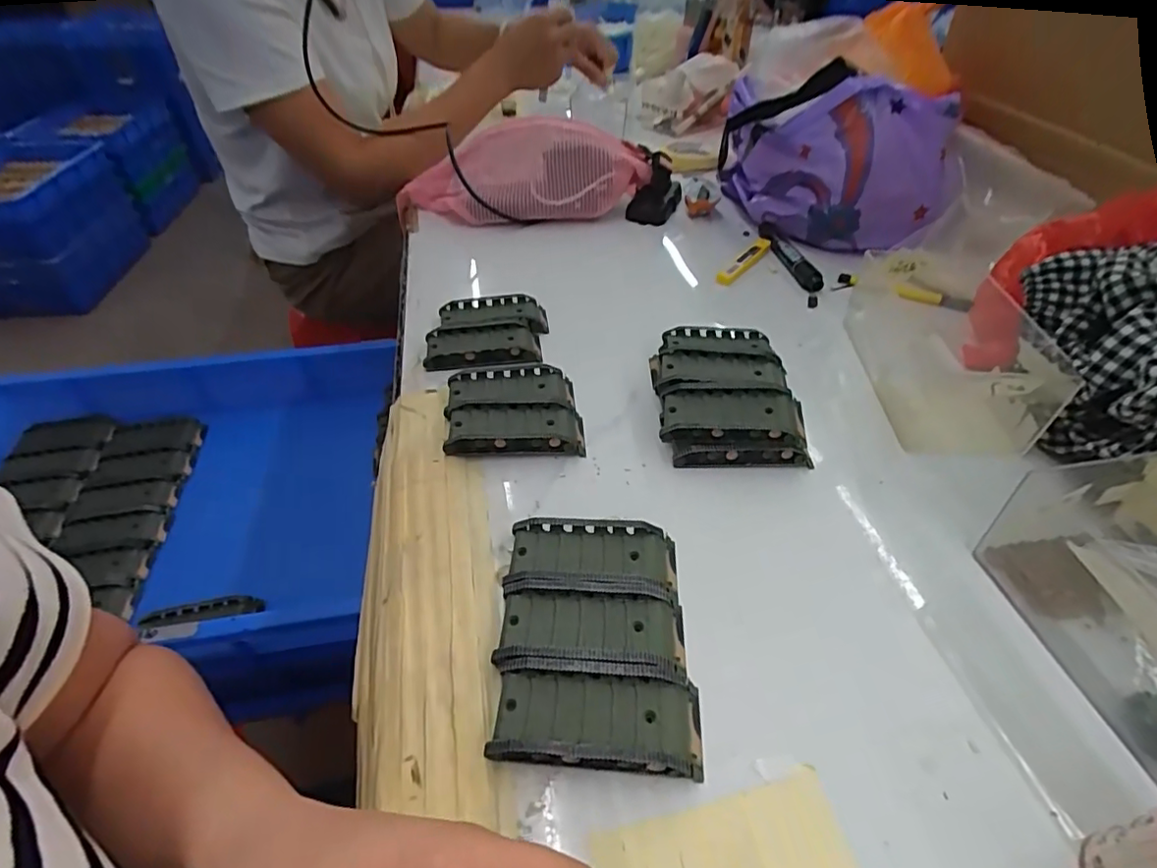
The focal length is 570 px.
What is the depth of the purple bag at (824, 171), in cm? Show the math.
Endpoints: (718, 168), (961, 169)
True size ~ 26.1 cm
Size in the image = sqrt((961 - 718)**2 + (169 - 168)**2) = 243 px
Depth = focal length * true size / size in the image = 570 * 26.1 / 243 = 61.2 cm
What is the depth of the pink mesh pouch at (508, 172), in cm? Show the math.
Endpoints: (398, 193), (650, 178)
True size ~ 30.8 cm
Size in the image = sqrt((650 - 398)**2 + (193 - 178)**2) = 252 px
Depth = focal length * true size / size in the image = 570 * 30.8 / 252 = 69.7 cm
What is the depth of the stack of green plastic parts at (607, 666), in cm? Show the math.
Endpoints: (594, 520), (594, 769)
True size ~ 13.2 cm
Size in the image = 769 - 520 = 249 px
Depth = focal length * true size / size in the image = 570 * 13.2 / 249 = 30.2 cm
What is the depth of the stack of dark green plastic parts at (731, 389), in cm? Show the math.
Endpoints: (659, 403), (799, 403)
True size ~ 10.8 cm
Size in the image = 799 - 659 = 140 px
Depth = focal length * true size / size in the image = 570 * 10.8 / 140 = 44.0 cm
